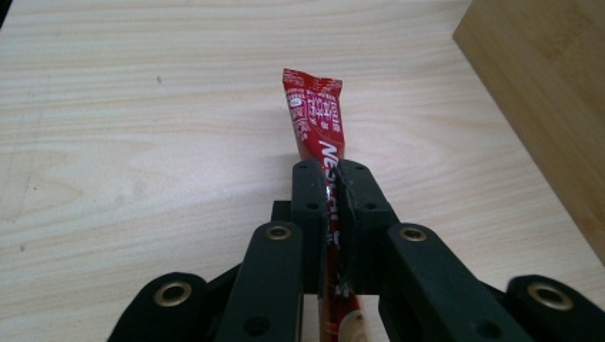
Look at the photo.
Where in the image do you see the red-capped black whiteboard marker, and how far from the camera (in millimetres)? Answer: not visible
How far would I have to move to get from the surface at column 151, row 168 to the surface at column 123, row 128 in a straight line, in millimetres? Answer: 30 mm
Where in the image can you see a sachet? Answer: column 314, row 107
